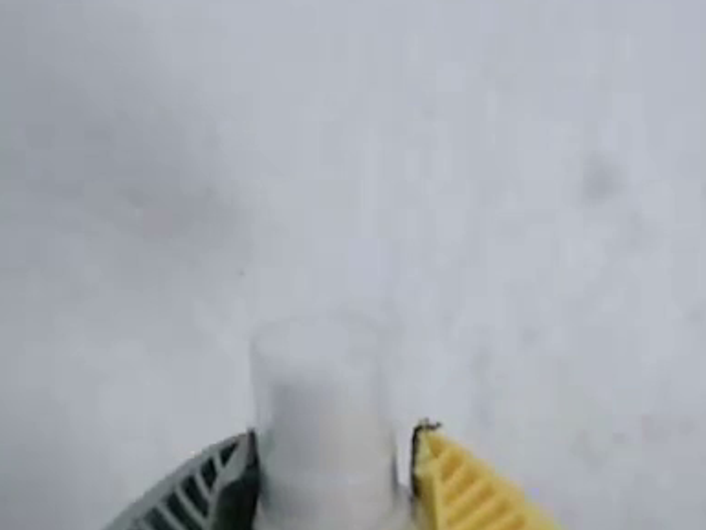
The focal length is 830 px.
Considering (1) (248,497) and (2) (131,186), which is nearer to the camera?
(1) (248,497)

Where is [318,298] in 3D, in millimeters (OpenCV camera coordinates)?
(-9, 9, 213)

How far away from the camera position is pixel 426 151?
21.1 cm

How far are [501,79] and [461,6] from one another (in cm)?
2.0

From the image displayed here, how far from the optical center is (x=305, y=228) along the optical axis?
0.214m

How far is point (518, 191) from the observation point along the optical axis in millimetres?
209

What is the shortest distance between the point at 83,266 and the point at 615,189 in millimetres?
136

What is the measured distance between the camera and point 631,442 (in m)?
0.206

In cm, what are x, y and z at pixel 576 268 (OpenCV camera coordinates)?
(5.6, 0.1, 20.8)

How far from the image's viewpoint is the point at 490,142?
21.0 cm

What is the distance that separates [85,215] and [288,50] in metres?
0.067

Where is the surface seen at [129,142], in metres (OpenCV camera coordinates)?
(-0.058, -0.031, 0.216)

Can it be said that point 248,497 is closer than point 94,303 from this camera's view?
Yes

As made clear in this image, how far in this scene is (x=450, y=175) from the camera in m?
0.211

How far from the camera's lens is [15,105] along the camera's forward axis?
0.214m

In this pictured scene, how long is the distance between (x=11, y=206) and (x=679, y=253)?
0.552ft

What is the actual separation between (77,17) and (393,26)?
80 millimetres

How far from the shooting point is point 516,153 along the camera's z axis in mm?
209

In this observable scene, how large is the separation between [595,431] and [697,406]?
26 millimetres

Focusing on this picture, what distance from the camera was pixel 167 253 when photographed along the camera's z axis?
0.708ft
